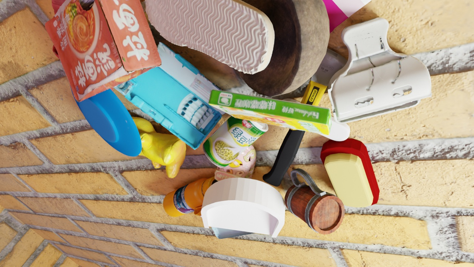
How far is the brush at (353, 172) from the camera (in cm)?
65.9
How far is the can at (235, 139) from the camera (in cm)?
65.2
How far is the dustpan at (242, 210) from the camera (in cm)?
79.0
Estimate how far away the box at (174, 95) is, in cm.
65.4
